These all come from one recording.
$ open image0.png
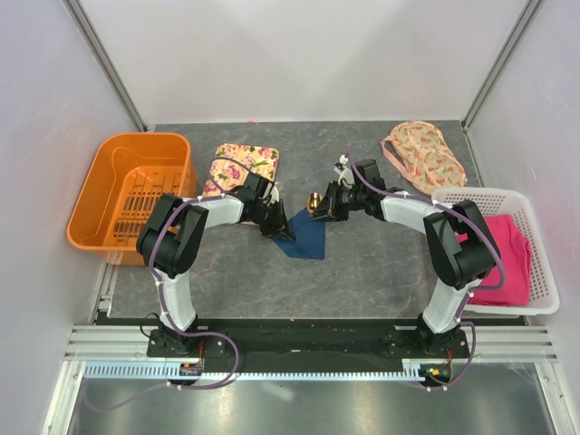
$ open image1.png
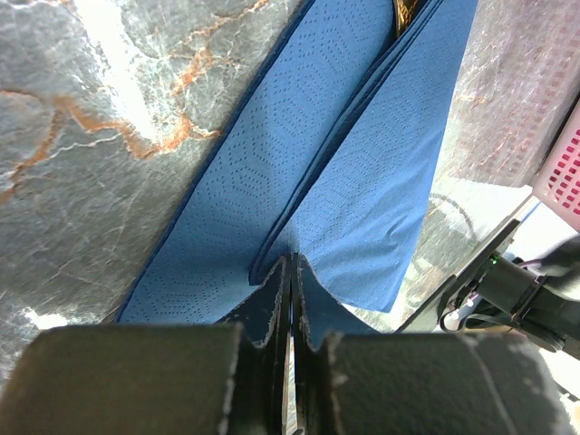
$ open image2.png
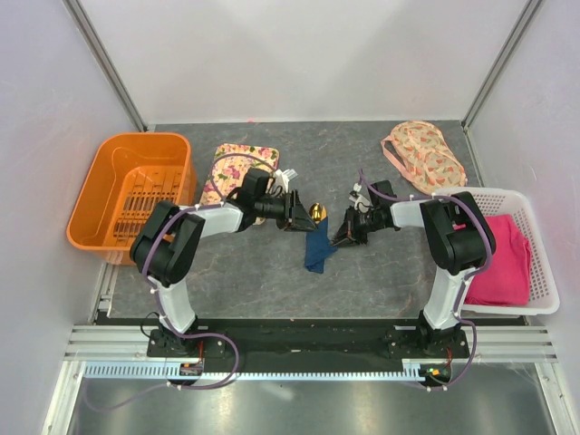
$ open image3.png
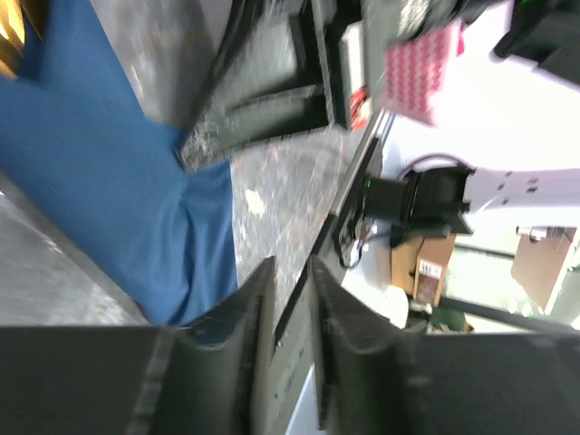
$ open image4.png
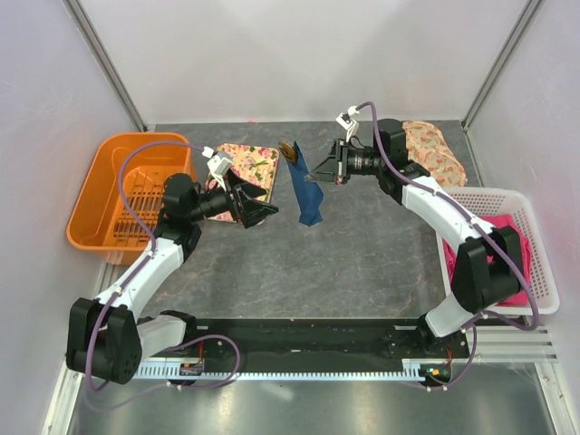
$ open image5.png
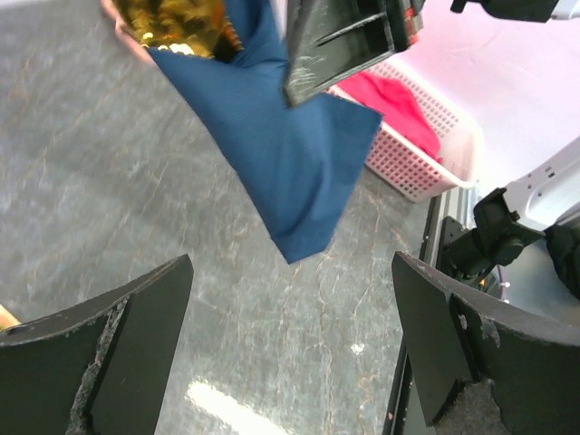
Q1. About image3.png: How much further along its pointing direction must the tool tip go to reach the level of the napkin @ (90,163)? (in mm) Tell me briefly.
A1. The approach depth from the fingertips to the napkin @ (90,163) is about 25 millimeters.

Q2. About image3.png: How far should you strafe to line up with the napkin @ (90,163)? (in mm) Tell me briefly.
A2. Relative to the jaws, the side-to-side position of the napkin @ (90,163) is 79 millimeters left.

